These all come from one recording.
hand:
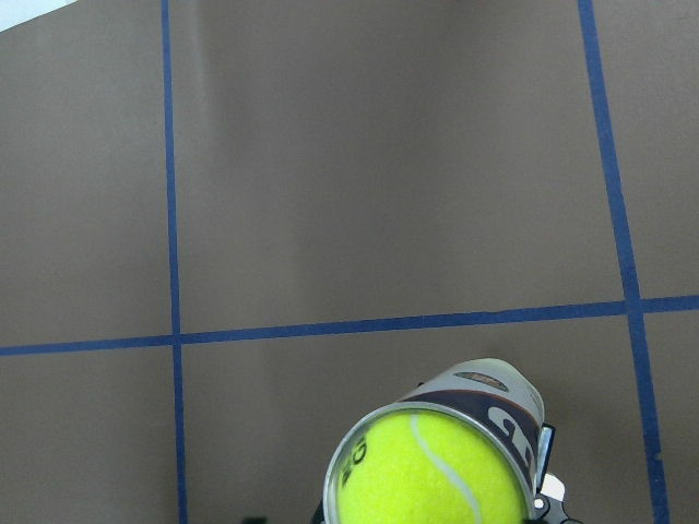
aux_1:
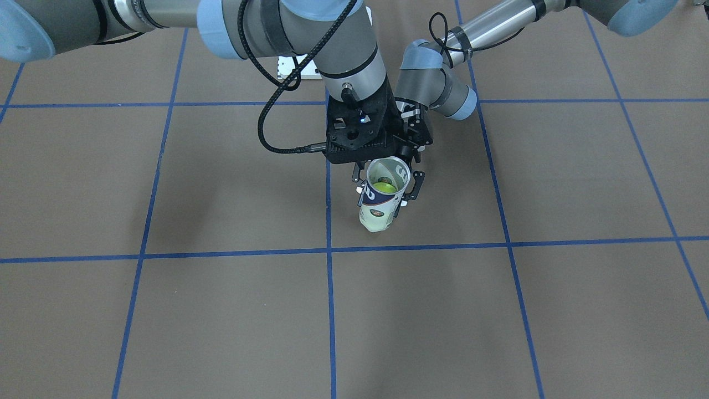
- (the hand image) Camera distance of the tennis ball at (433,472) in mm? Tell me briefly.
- 170 millimetres or so.
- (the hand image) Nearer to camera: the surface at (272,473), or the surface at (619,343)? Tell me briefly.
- Looks like the surface at (619,343).
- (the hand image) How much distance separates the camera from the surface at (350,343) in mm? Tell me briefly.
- About 436 millimetres.
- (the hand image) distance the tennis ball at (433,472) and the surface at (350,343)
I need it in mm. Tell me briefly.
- Straight line: 267 millimetres.
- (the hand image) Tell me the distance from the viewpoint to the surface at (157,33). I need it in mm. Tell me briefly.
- 542 millimetres or so.
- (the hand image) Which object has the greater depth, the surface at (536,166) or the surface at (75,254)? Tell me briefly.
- The farther one is the surface at (75,254).
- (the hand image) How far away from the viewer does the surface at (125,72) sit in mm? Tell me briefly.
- Its depth is about 556 millimetres.
